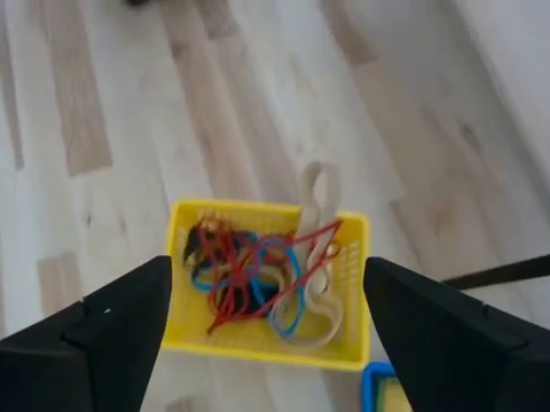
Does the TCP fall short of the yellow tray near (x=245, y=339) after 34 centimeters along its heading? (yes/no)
No
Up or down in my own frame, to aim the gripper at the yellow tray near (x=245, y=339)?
Down
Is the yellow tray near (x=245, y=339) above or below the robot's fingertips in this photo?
Below
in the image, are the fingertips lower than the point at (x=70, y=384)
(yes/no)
No
